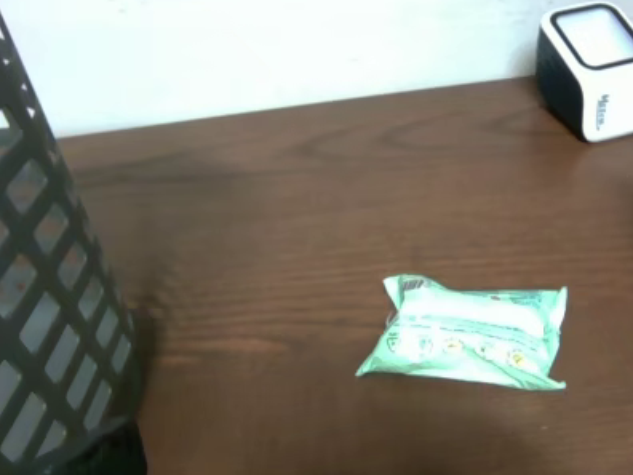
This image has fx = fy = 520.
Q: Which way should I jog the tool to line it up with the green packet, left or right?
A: right
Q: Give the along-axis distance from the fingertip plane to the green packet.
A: about 20 centimetres
